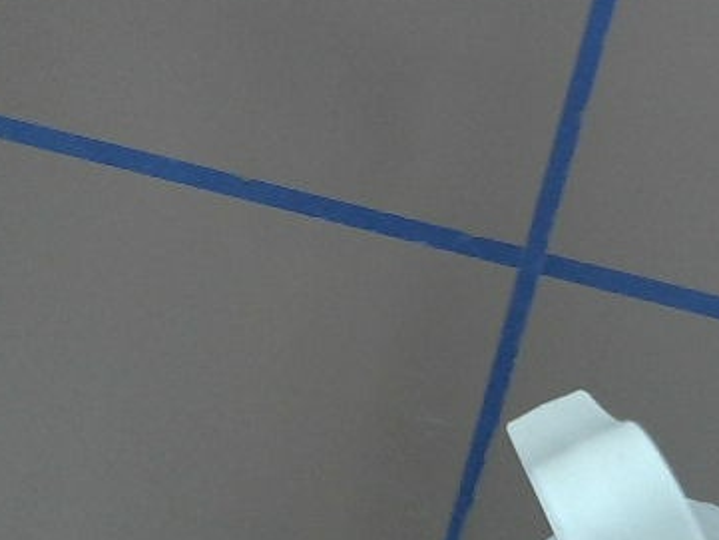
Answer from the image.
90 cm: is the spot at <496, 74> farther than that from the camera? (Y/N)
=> N
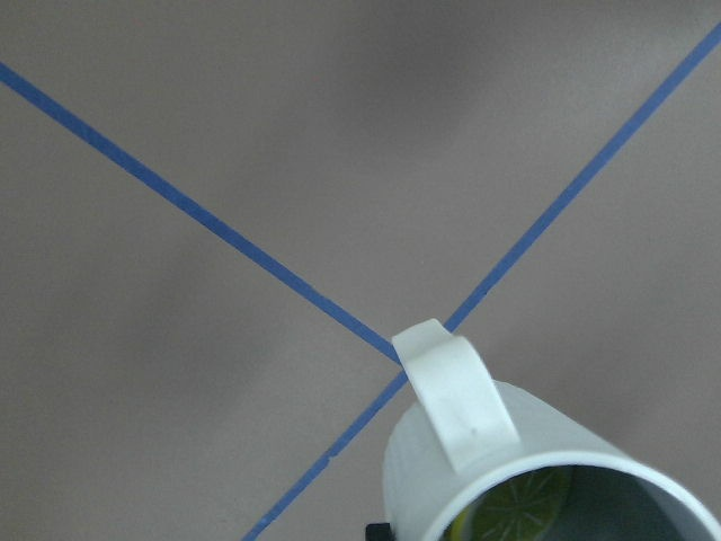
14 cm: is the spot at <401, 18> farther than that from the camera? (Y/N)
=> Y
